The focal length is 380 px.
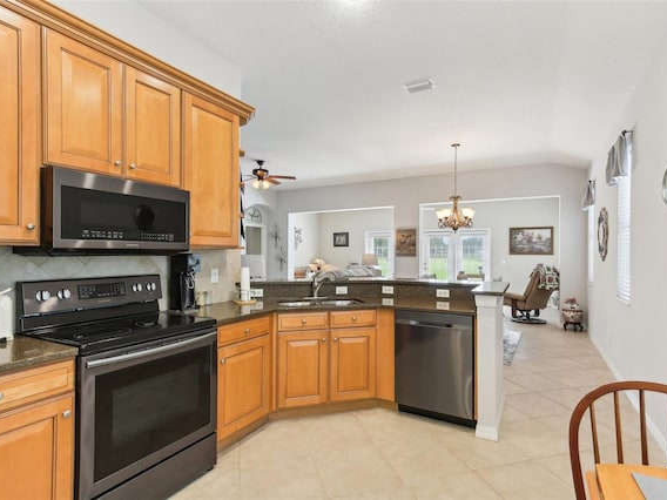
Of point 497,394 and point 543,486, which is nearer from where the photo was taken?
point 543,486

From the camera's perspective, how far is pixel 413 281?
3389mm

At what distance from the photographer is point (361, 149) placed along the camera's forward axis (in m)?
5.61

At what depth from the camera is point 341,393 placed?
2.99 meters

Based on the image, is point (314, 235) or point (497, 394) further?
point (314, 235)

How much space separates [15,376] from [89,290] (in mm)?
773

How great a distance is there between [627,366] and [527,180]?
12.5ft

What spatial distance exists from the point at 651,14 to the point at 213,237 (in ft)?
10.2

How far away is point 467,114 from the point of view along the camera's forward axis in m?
4.14

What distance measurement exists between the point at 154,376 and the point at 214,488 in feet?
2.41

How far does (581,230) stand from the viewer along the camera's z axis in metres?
6.11

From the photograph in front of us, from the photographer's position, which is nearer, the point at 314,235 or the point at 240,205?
the point at 240,205

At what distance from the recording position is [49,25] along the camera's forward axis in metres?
1.78

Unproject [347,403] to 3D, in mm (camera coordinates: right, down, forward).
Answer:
(111, 1246, 3051)

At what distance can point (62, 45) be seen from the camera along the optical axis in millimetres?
1833

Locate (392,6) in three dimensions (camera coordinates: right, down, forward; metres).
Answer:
(0.37, -1.52, 2.34)

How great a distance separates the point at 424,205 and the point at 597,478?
6773mm

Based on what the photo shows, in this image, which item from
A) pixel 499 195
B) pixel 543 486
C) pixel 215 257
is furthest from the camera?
pixel 499 195

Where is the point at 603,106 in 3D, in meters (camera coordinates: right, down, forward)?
(2.65, -1.41, 3.61)

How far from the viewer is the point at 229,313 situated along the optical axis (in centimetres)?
257

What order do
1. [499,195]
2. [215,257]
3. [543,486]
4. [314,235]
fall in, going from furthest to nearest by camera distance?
[314,235] > [499,195] > [215,257] > [543,486]

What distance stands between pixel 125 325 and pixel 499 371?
259cm

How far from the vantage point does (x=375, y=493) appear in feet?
6.68
